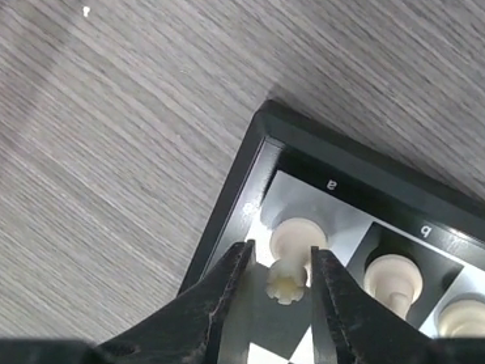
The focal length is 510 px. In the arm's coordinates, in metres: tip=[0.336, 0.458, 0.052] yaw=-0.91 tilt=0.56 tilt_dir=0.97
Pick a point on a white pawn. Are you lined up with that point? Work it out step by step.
White pawn: pixel (294, 235)
Spot straight below the gripper: (280, 256)
Offset right in the picture ≈ 0.002 m
Offset up in the picture ≈ 0.003 m
Picture right, in the arm's axes = (cos(yaw), sin(yaw)) = (cos(-0.91), sin(-0.91)) = (0.614, -0.790)
Picture up, in the arm's axes = (-sin(yaw), cos(yaw)) = (0.790, 0.614)
Move = offset right * picture right + offset up * picture up = 0.002 * (0.614, -0.790) + 0.003 * (0.790, 0.614) = (0.004, 0.000) m
New position = tip + move = (0.336, 0.458) + (0.004, 0.000) = (0.340, 0.458) m
Length of the move = sqrt(0.004^2 + 0.000^2) = 0.004 m
Lined up (within 0.02 m)? 0.004 < 0.02, so yes
